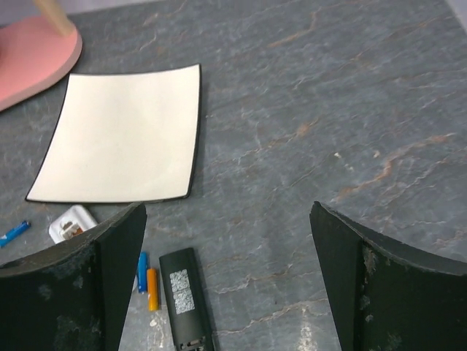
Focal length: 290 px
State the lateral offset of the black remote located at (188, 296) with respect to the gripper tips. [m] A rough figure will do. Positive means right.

-0.04

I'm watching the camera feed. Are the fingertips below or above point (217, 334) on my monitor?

above

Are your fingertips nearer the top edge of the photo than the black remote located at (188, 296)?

yes

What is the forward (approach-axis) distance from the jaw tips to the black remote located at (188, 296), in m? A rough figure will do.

0.01

